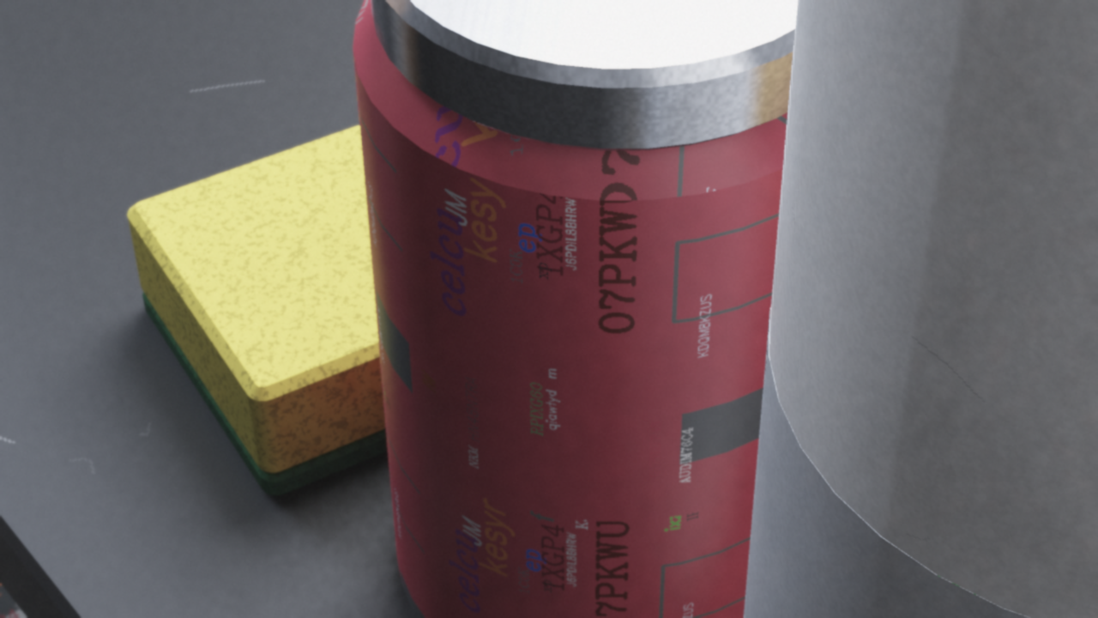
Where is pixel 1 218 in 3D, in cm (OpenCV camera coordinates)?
(-13.3, -2.2, 51.0)

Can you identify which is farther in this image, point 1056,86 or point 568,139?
point 568,139

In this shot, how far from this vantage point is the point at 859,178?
0.204m

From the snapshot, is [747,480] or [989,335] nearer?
[989,335]

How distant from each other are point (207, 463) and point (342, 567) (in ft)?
0.141

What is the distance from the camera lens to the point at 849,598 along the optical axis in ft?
0.780

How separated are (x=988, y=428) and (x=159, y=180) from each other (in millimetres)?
348

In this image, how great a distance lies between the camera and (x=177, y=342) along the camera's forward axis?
0.465 meters

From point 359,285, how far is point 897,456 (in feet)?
0.789

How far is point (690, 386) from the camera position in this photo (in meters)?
0.337

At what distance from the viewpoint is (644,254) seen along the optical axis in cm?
31.6

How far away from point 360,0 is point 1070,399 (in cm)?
40.5

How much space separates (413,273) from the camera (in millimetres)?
340

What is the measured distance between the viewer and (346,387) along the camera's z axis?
1.417 ft

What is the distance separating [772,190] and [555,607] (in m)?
0.097

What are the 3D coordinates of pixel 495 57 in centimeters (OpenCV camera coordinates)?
(-0.8, -3.6, 30.3)

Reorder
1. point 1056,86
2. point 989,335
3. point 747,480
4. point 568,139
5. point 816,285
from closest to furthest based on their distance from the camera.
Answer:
point 1056,86 < point 989,335 < point 816,285 < point 568,139 < point 747,480

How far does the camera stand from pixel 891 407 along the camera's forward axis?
215 millimetres

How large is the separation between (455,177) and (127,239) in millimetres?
207

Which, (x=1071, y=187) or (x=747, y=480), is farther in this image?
(x=747, y=480)

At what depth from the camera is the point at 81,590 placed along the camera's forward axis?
424 mm

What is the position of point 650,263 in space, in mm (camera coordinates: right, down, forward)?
(15, -7, 318)

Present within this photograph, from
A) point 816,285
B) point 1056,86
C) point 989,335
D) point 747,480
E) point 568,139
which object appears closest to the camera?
point 1056,86
